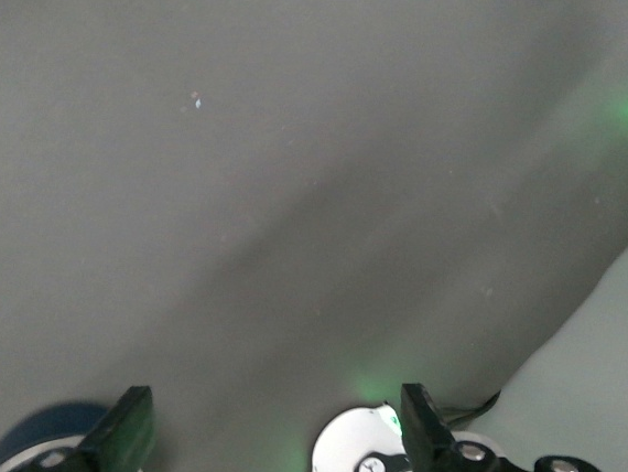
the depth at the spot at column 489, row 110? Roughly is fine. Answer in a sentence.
The image puts the spot at column 489, row 110 at a depth of 0.71 metres.
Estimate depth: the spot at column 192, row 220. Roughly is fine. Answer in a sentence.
The distance from the camera to the spot at column 192, row 220 is 0.53 metres.
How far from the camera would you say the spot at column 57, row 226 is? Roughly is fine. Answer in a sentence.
The camera sees the spot at column 57, row 226 at a depth of 0.47 metres.
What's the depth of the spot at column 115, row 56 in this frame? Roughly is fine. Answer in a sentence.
The depth at the spot at column 115, row 56 is 0.46 metres.
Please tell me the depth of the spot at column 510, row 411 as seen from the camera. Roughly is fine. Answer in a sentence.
From where the picture was taken, the spot at column 510, row 411 is about 0.81 metres away.
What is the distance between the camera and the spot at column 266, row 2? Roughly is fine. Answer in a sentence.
The image puts the spot at column 266, row 2 at a depth of 0.52 metres.
